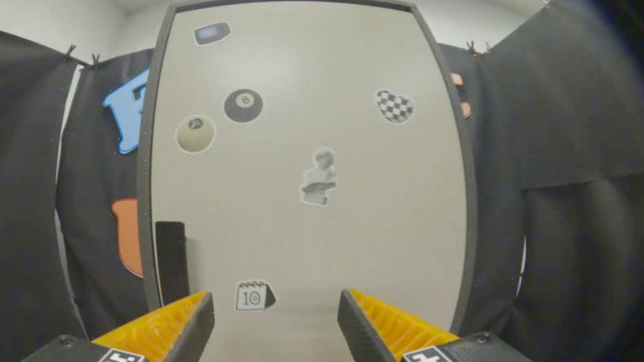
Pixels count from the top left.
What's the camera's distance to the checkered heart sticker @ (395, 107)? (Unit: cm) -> About 29.2 cm.
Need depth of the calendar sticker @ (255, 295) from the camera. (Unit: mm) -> About 245 mm.
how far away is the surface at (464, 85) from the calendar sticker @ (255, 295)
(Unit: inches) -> About 46.4 in.
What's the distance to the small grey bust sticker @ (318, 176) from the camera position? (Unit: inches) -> About 10.6 in.
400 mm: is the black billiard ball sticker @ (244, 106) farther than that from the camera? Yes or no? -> No.
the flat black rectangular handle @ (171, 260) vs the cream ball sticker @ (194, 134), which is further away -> The cream ball sticker.
